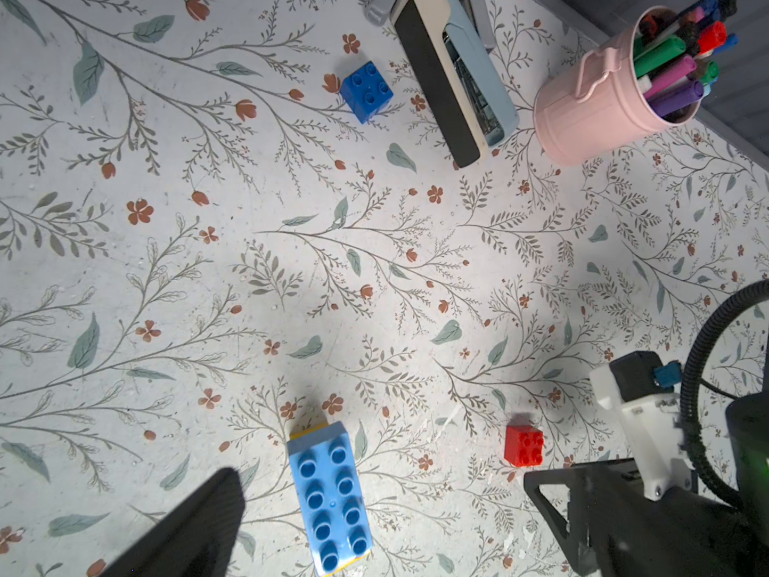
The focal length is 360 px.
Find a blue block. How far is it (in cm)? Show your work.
Position in the image: (321, 458)
Edges: (300, 507), (361, 492)
Size in the image = sqrt((361 - 300)^2 + (507 - 492)^2) = 63 px
Physical size ≈ 3.2 cm
Depth = focal length * physical size / size in the image = 360 * 3.2 / 63 = 18.3 cm
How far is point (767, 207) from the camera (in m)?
0.566
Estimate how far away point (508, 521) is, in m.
0.369
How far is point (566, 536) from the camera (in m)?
0.249
